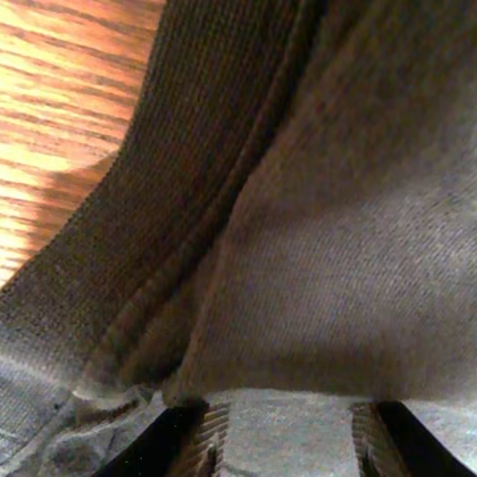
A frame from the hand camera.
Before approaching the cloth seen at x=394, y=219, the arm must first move 1.9 cm to the right and 4.1 cm up.
